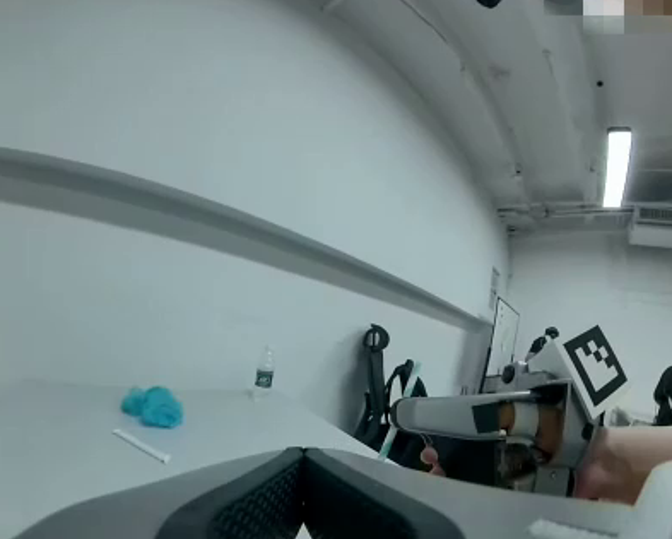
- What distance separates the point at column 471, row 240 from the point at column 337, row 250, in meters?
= 1.9
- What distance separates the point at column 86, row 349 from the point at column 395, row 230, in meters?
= 1.8
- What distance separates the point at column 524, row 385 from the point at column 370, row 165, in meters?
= 1.6
